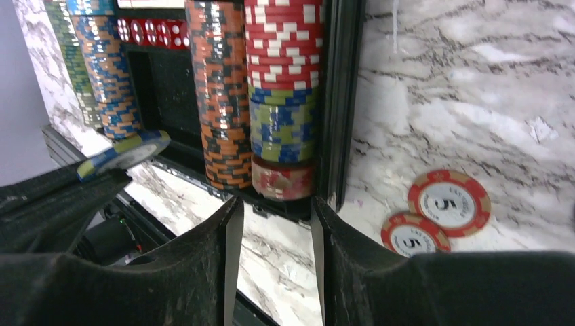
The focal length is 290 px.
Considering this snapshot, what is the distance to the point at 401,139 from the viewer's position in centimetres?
15.9

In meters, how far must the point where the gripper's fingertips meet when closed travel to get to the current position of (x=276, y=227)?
0.107

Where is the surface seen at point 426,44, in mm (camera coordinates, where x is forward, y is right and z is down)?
(136, 64, -56)

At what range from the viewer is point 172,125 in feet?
0.893

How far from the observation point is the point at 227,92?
6.48 inches

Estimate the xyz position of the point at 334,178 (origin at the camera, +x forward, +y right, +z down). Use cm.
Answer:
(16.2, 2.5, 0.8)

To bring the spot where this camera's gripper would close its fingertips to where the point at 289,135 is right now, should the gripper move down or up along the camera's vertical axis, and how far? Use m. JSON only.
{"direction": "up", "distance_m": 0.033}

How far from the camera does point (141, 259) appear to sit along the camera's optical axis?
7.3cm

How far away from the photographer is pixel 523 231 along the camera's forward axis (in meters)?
0.141

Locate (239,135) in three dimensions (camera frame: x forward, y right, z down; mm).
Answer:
(178, -30, -18)

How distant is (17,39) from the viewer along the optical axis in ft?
1.510

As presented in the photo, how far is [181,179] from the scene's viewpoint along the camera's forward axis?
0.318 meters

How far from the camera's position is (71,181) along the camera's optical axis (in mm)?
120

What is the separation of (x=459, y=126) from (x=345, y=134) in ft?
0.179

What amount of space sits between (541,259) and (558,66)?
0.119 m

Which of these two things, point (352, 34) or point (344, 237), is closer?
point (344, 237)

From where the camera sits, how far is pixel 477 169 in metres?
0.143

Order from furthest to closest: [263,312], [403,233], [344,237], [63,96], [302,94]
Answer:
[63,96] > [263,312] > [403,233] > [302,94] > [344,237]

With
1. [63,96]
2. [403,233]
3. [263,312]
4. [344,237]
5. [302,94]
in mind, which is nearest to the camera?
[344,237]

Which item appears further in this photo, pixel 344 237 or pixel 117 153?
pixel 117 153

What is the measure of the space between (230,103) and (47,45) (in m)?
0.395

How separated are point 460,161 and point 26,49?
25.00 inches

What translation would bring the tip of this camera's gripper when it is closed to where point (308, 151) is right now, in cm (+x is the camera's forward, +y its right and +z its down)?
(0.8, 1.6, -2.6)

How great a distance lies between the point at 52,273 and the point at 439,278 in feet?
0.142

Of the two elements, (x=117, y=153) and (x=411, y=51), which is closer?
(x=117, y=153)

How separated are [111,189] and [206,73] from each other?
0.250 feet

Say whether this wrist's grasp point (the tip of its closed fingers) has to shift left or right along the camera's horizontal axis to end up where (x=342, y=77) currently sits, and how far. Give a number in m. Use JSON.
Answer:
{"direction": "right", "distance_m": 0.030}
